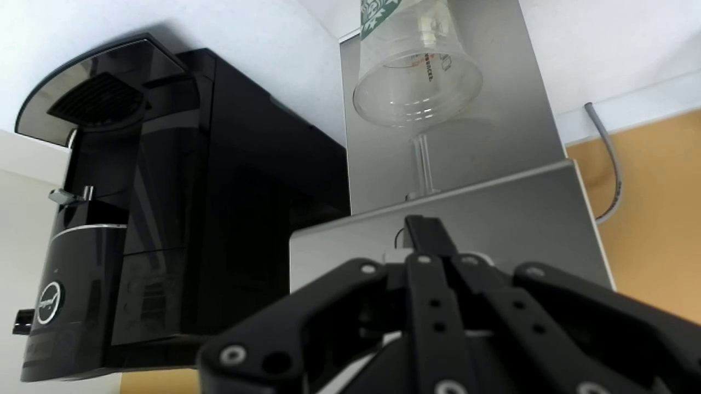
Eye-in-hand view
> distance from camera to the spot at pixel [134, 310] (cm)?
35.3
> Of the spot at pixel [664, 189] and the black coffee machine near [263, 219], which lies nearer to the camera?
black coffee machine near [263, 219]
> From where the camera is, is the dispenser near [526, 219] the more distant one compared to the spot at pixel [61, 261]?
no
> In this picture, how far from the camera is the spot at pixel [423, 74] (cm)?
35.6
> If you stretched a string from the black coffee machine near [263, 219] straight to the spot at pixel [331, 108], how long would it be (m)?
0.205
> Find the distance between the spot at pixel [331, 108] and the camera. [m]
0.580
